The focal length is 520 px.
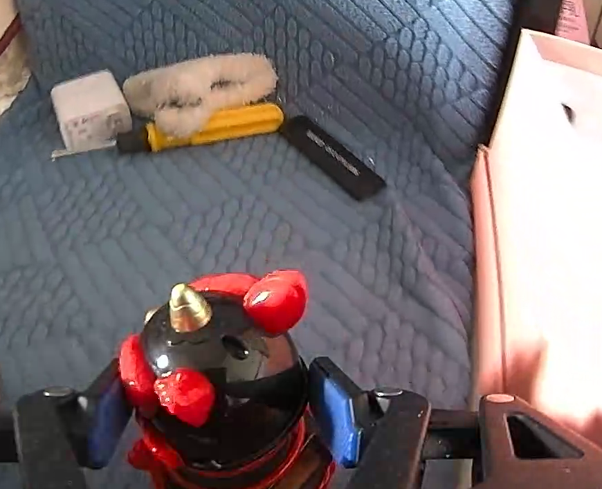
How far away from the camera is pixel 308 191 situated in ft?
1.010

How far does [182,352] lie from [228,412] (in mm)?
17

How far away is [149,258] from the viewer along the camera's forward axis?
26.8cm

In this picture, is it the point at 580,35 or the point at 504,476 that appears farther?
the point at 580,35

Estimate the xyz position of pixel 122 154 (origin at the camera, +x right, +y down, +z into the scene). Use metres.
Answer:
(-0.116, -0.060, 0.317)

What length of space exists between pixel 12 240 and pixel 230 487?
0.224 metres

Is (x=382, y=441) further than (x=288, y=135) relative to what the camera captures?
No

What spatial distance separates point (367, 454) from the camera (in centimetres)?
7.5

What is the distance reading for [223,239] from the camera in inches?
11.02

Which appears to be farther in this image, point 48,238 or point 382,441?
point 48,238

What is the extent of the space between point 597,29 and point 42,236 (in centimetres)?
129.2

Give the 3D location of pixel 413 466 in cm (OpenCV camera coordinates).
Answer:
(1.8, 3.4, 7.2)

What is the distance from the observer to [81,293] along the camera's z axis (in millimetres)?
250

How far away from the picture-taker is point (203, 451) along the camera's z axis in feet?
0.365

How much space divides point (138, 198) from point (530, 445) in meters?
0.264

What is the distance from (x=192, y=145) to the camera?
32.4 cm

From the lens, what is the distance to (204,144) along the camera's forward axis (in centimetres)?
32.5

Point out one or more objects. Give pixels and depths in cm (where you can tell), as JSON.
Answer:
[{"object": "black flat bar", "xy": [338, 158]}, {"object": "yellow-handled screwdriver", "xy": [210, 128], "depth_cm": 31.9}]
